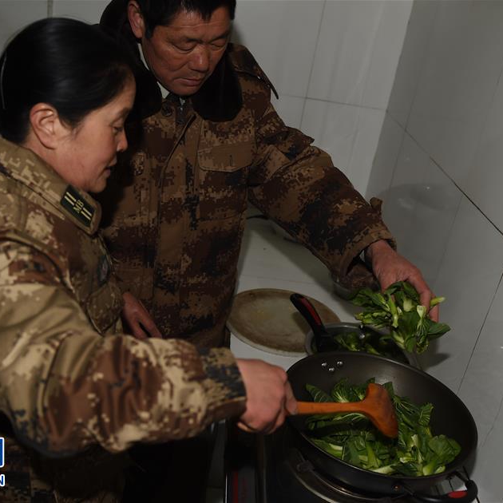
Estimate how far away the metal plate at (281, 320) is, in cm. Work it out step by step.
Edge pixels: (237, 293), (339, 322)
Real size ≈ 33.4 cm
Apparent size = sqrt((339 - 237)^2 + (322 - 293)^2) = 106 px
Focal length ≈ 570 px
Depth = focal length * real size / apparent size = 570 * 33.4 / 106 = 179.6 cm
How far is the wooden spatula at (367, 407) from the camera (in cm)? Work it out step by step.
Edge pixels: (296, 402), (398, 427)
Real size ≈ 20.2 cm
Apparent size = sqrt((398 - 296)^2 + (427 - 402)^2) = 105 px
Depth = focal length * real size / apparent size = 570 * 20.2 / 105 = 109.7 cm
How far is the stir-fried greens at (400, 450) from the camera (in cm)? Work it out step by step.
Edge pixels: (307, 437), (459, 444)
Real size ≈ 31.6 cm
Apparent size = sqrt((459 - 307)^2 + (444 - 437)^2) = 152 px
Depth = focal length * real size / apparent size = 570 * 31.6 / 152 = 118.5 cm
